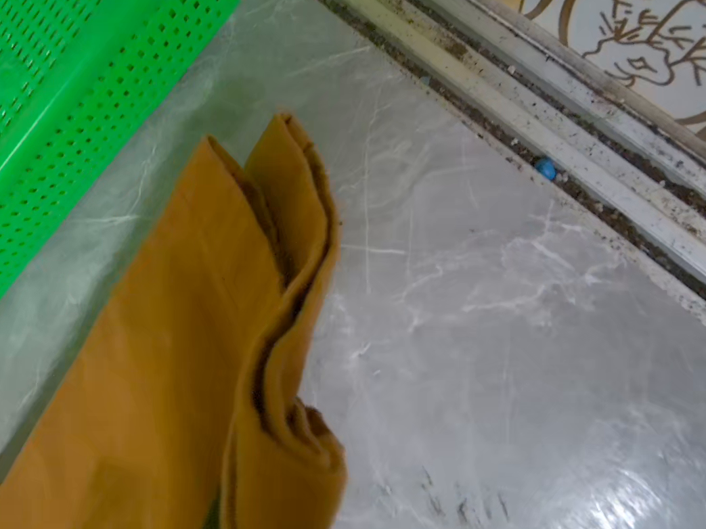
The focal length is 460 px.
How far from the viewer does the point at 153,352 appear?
224 mm

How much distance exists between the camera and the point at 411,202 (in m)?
0.250

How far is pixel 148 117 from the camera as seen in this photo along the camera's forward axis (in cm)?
25.9

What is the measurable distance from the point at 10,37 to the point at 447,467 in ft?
1.185

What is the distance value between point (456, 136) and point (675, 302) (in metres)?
0.117

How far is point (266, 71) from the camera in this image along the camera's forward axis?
0.847 feet

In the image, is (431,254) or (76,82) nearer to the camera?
(76,82)

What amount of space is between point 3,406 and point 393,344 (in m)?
0.248

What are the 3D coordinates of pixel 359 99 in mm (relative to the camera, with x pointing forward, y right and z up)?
(256, 2, 84)

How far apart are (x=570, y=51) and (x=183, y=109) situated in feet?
0.675

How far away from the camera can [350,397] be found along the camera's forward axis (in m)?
0.243

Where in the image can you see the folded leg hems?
[283, 341]

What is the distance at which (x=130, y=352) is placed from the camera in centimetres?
22.7

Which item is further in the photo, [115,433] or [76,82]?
[115,433]

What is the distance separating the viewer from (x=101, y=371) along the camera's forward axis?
0.230 metres

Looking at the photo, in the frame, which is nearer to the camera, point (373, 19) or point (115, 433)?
point (115, 433)

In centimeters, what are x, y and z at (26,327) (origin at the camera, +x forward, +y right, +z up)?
(25.6, -21.0, -3.9)

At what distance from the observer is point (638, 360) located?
239 millimetres
